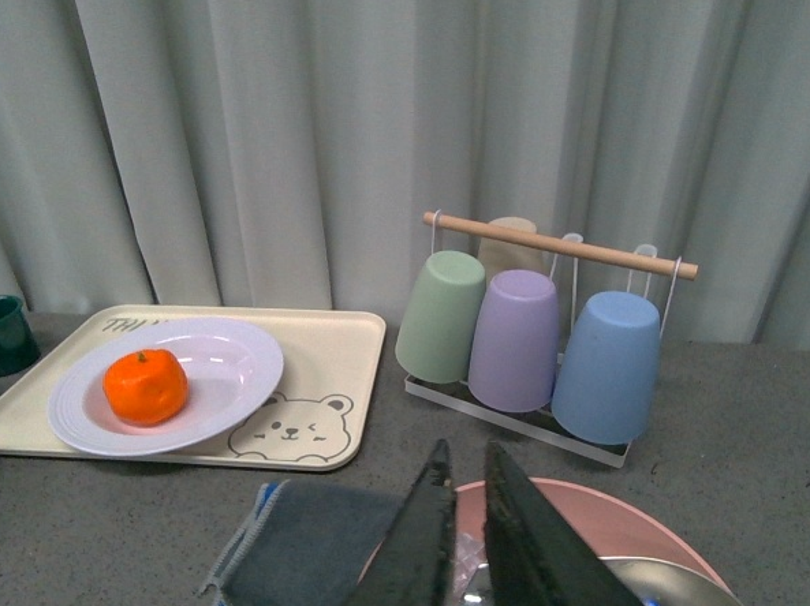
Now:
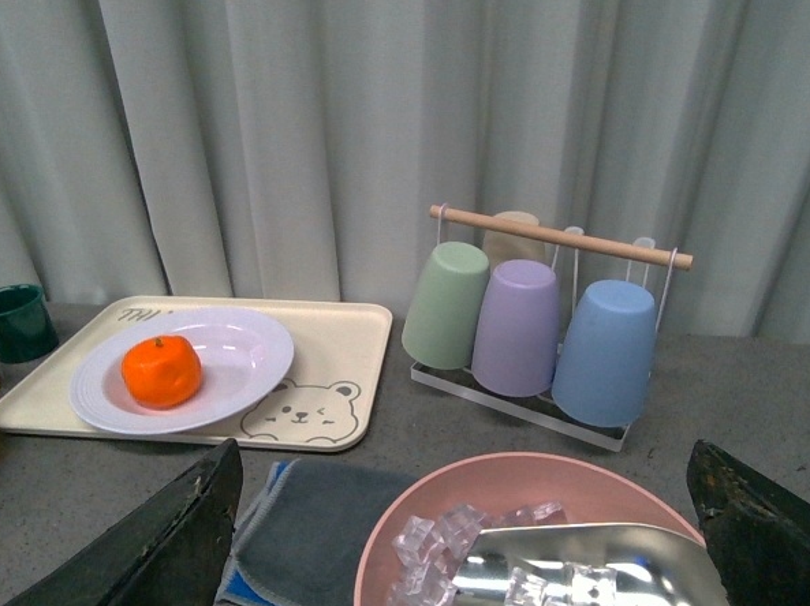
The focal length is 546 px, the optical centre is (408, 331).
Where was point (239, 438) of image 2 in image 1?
[227, 458]
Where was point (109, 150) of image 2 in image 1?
[90, 155]
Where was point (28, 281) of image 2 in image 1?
[6, 291]
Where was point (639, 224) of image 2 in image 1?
[640, 229]
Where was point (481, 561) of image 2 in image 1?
[479, 600]
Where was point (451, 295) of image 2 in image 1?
[446, 307]
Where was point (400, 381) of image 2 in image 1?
[394, 393]
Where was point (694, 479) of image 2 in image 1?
on the gripper
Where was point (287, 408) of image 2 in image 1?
[277, 424]
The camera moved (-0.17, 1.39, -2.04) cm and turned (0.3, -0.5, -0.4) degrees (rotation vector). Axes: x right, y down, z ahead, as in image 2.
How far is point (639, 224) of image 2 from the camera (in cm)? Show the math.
Same point in image 1: (640, 229)
Lens distortion: small
Without the rotation = (640, 229) rotated by (-0.3, 0.5, 0.4) degrees = (646, 233)
Disparity in y = 233 − 224 = 9 px, too small to triangulate
Depth ≈ 63.1 cm
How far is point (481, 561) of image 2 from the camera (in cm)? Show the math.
Same point in image 1: (479, 600)
Lens distortion: small
Without the rotation = (479, 600) rotated by (-0.3, 0.5, 0.4) degrees = (482, 604)
Disparity in y = 604 − 561 = 43 px
Pixels from centre = 604 − 331 = 273 px
Depth = (focal length × move down − pixels from centre × move ahead) ÷ disparity = (546 × 1.39 − 273 × (-2.04)) ÷ 43 = (758.94 − (-556.92)) ÷ 43 = 1315.86 ÷ 43 = 30.6 cm
